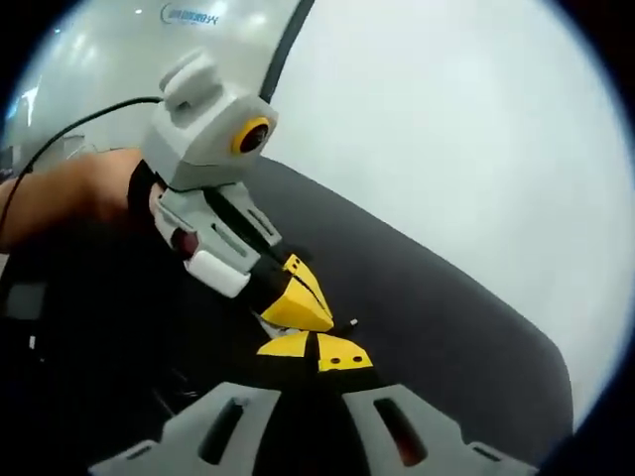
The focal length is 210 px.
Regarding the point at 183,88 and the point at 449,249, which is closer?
the point at 183,88

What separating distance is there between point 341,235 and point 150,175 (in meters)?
0.276

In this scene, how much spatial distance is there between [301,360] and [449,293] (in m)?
0.281

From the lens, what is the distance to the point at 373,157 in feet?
1.568

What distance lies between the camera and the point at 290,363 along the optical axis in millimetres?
76

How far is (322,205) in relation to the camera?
43.2cm

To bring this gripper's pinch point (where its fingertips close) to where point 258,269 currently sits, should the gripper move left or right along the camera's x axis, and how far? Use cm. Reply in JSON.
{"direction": "left", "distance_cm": 4.3}

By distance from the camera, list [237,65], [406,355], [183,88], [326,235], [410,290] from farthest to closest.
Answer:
[237,65] > [326,235] > [410,290] > [406,355] > [183,88]

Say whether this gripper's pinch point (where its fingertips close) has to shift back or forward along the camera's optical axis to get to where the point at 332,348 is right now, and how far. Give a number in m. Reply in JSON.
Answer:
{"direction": "back", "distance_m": 0.038}

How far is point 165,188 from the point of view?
0.092 m

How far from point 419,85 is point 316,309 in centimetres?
51.9

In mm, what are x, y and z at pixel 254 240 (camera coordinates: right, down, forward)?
(-41, 2, 135)

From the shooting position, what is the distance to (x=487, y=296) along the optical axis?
0.959 ft

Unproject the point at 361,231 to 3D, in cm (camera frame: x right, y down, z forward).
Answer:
(8.1, -0.9, 37.0)

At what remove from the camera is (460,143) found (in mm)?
325

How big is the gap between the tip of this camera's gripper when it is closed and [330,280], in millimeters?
89

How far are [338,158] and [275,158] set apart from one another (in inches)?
12.05

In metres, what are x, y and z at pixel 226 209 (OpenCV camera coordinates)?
(-0.060, -0.018, 0.132)

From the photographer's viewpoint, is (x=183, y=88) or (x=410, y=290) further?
(x=410, y=290)

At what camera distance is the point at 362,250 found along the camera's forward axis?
0.996 ft

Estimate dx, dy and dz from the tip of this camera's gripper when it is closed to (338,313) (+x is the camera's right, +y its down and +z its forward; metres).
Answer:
(0.009, 0.013, 0.048)

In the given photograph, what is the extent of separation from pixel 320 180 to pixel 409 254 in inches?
14.19

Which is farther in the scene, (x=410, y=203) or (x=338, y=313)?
(x=410, y=203)

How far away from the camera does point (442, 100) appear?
12.91 inches

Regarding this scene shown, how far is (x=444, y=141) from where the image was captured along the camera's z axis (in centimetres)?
35.1

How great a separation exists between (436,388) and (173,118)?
254 millimetres

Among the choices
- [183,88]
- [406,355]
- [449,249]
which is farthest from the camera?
[449,249]
